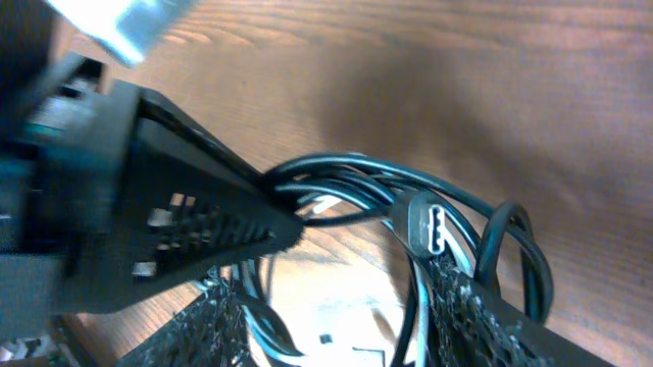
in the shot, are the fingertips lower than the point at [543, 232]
yes

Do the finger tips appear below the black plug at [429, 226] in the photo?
yes

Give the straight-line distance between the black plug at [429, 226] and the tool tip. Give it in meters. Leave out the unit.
0.038

